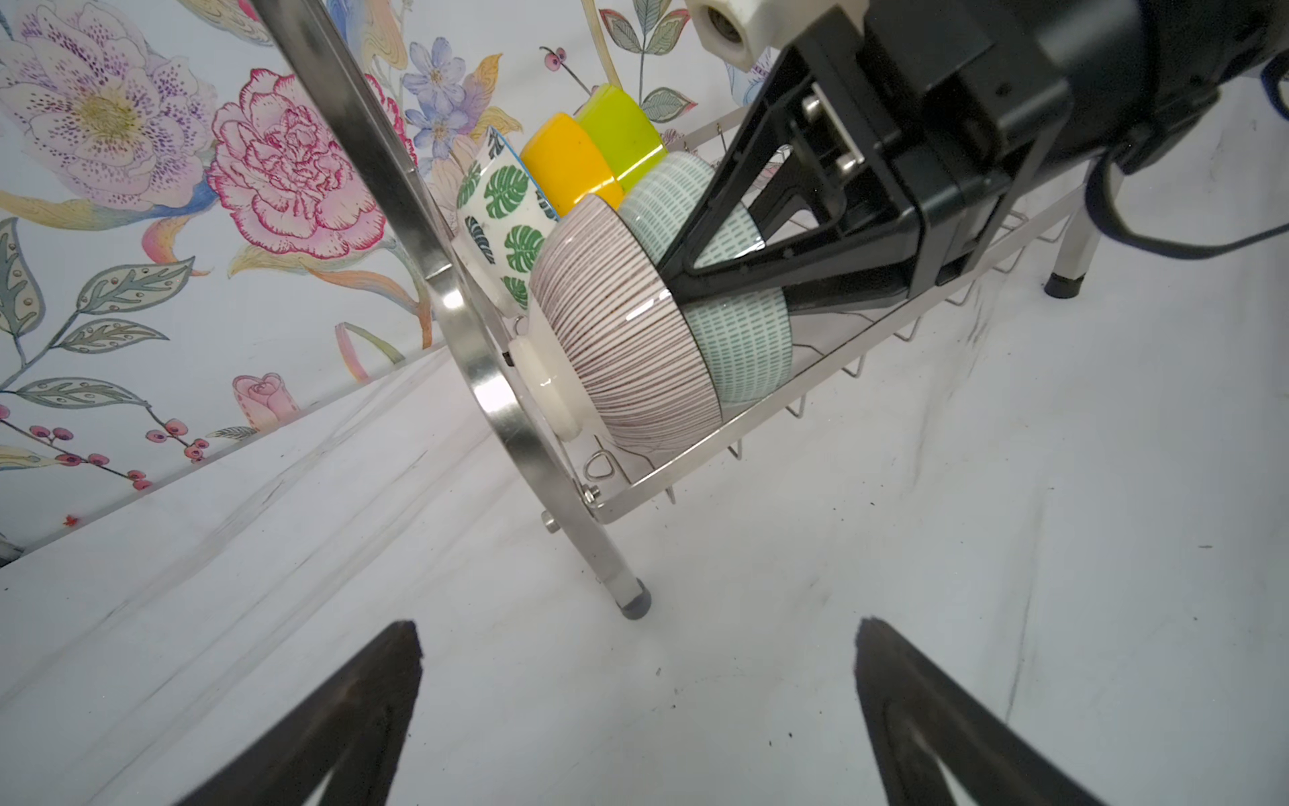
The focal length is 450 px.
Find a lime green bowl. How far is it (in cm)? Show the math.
Location: (617, 129)
Opposite edges: (599, 149), (646, 117)
Size in the image = √((646 - 599)² + (149 - 117)²) = 57 px
Real size ≈ 3.1 cm
Distance from the camera = focal length × real size / size in the image = 450 × 3.1 / 57 = 24.5 cm
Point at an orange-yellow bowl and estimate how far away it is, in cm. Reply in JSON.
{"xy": [564, 160], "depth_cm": 24.8}
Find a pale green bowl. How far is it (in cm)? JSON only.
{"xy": [745, 340], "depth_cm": 16.2}
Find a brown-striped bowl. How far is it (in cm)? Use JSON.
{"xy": [614, 334], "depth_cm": 15.6}
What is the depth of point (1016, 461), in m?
0.219
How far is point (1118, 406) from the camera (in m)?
0.223
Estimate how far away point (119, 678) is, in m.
0.281
